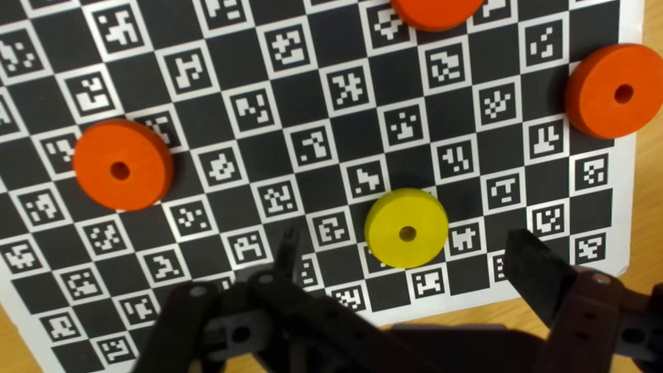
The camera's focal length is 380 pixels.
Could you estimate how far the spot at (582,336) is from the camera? 8.4 centimetres
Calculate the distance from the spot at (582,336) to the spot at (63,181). 18.9 centimetres
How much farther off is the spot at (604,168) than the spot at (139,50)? 2.6 centimetres
